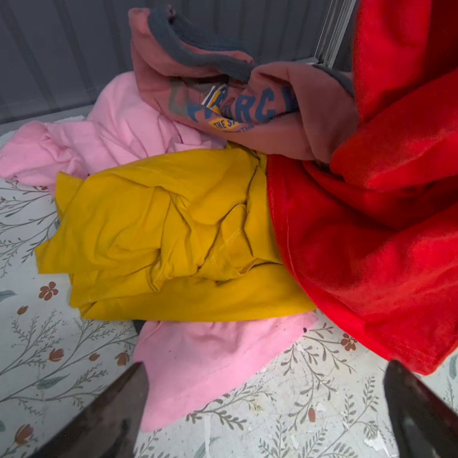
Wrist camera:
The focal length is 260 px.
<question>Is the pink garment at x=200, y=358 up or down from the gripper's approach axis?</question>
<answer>Down.</answer>
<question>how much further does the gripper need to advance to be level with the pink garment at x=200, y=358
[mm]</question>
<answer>102 millimetres.</answer>
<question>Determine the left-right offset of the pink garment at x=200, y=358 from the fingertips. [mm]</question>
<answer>Left: 58 millimetres.</answer>
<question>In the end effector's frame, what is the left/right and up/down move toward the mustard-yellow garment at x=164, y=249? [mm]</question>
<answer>Left: 94 millimetres / down: 40 millimetres.</answer>
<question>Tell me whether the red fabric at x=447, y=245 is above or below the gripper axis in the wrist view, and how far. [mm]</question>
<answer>Up: 20 millimetres.</answer>
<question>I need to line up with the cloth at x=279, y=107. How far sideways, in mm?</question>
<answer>Right: 16 millimetres.</answer>
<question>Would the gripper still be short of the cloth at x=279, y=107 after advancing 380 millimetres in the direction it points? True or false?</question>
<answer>False.</answer>
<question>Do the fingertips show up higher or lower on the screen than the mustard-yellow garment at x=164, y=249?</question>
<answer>Lower.</answer>
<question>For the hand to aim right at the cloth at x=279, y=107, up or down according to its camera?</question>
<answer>Up.</answer>
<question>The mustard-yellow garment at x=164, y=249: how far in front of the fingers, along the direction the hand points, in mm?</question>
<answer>153 millimetres.</answer>
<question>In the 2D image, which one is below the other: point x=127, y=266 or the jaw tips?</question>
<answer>The jaw tips.</answer>
